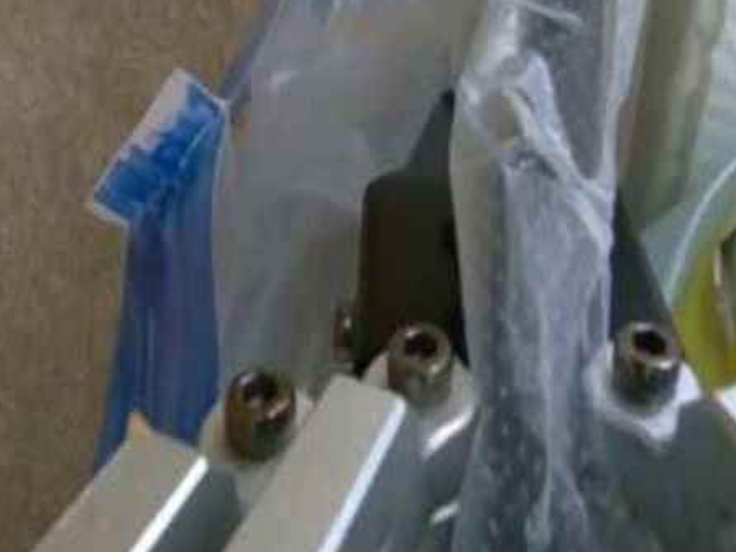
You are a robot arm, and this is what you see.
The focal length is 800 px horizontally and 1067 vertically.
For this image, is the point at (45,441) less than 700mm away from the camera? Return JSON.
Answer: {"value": true}
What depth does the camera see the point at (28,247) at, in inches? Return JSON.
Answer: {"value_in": 16.7}
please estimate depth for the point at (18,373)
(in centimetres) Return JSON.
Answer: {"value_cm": 41.8}
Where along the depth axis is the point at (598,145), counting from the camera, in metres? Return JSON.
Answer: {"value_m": 0.103}
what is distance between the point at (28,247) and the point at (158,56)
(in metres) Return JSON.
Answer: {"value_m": 0.105}
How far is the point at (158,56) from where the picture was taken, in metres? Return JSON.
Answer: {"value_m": 0.459}
